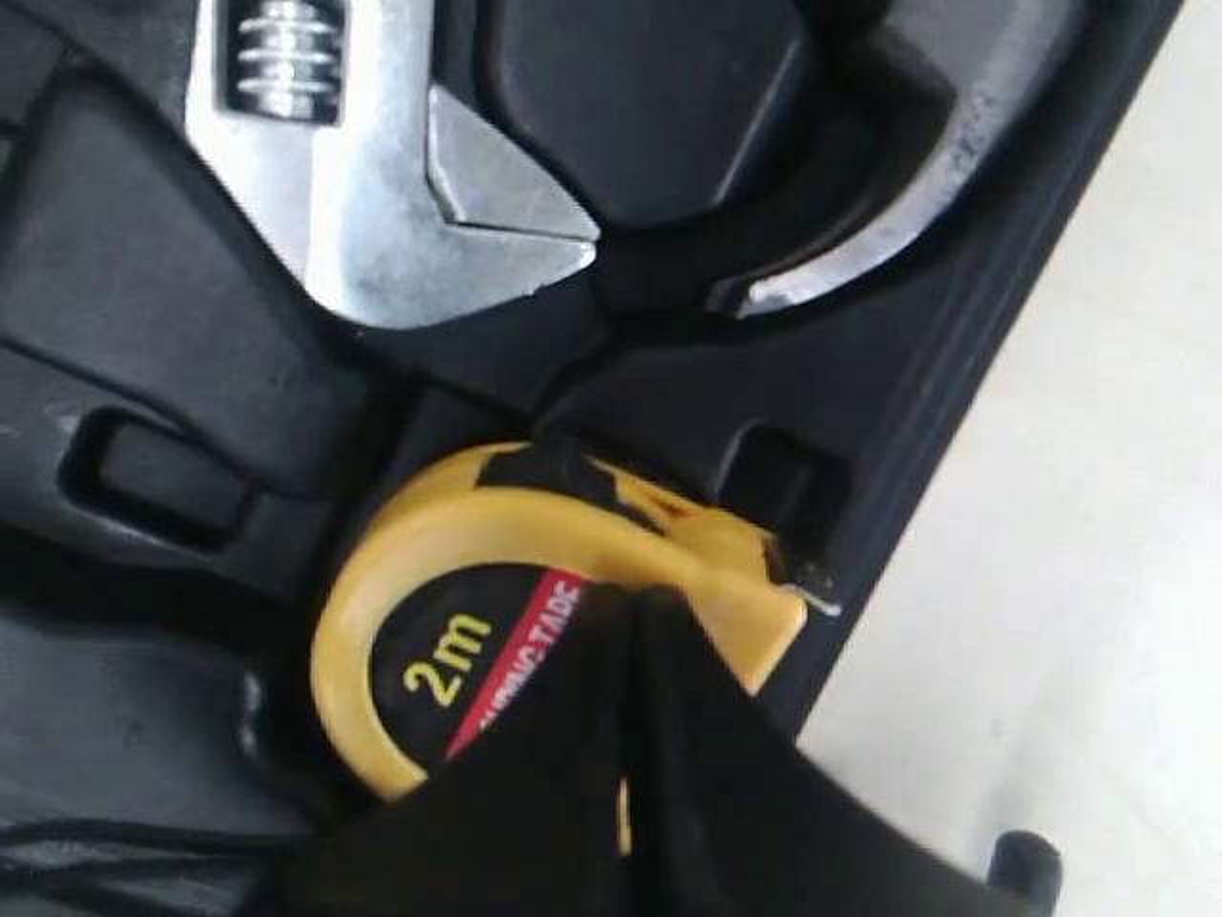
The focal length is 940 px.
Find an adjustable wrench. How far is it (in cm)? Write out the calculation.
Position in the image: (382, 172)
Edge pixels: (260, 230), (450, 92)
Apparent span = √((450 - 260)² + (230 - 92)²) = 235 px
True span ≈ 2.7 cm
Distance from the camera = focal length × true span / apparent span = 940 × 2.7 / 235 = 10.8 cm
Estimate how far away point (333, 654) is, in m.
0.116
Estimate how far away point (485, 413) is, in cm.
12.4
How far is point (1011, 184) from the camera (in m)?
0.118
